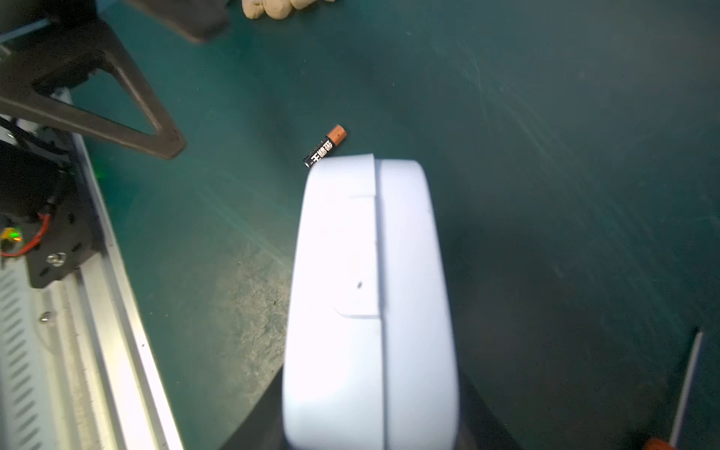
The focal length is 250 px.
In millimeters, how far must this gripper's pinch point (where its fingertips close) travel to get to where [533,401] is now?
154

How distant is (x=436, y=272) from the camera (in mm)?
68

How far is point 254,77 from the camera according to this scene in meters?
0.30

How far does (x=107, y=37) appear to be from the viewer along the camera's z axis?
0.13 metres

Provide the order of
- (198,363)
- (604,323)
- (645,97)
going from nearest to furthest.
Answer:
(604,323)
(198,363)
(645,97)

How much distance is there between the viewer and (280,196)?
0.25 meters

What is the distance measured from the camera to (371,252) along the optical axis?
6.8 centimetres

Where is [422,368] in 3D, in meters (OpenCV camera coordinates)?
(0.015, 0.034, 0.060)

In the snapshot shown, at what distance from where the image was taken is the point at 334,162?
3.48 inches

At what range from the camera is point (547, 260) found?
0.20 m

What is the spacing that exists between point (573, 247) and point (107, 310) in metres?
0.41

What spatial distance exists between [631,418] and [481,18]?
35.7cm

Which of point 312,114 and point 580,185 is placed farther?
point 312,114

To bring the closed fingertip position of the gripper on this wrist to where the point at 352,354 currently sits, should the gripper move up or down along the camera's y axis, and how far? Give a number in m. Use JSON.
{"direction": "up", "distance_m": 0.019}

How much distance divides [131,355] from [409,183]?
27.7cm

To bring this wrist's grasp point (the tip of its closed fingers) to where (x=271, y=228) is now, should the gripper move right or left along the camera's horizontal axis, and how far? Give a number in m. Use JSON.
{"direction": "left", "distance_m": 0.089}

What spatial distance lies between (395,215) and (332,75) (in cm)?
26.2

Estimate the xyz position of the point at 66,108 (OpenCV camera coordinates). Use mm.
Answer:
(-147, -48, 126)

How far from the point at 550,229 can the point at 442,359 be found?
201 millimetres

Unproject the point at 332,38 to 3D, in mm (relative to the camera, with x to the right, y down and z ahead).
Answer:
(-34, -196, 308)

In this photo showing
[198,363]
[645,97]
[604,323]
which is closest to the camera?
[604,323]

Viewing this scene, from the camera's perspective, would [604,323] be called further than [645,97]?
No

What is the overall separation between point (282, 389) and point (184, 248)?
0.755 feet

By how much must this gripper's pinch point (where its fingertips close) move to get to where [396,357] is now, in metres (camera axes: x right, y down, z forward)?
(0.003, -0.019, -0.035)

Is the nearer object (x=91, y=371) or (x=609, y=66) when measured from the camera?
(x=91, y=371)

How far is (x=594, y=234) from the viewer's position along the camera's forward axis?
20.1cm

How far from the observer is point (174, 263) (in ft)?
0.78
